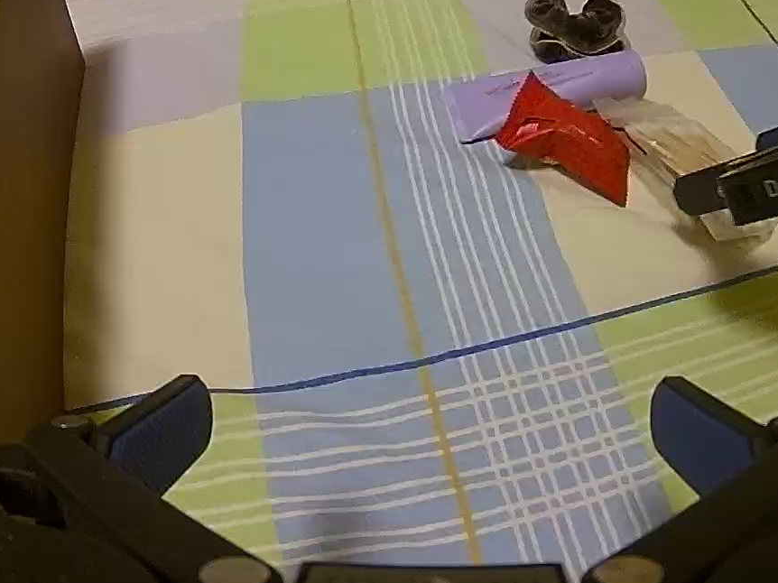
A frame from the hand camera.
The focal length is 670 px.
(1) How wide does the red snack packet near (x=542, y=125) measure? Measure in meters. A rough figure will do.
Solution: 0.03m.
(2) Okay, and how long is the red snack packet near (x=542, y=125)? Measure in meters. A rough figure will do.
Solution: 0.07m.
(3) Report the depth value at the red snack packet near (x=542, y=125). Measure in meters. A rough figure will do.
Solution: 0.33m.
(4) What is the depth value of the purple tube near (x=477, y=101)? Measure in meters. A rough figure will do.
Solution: 0.37m.
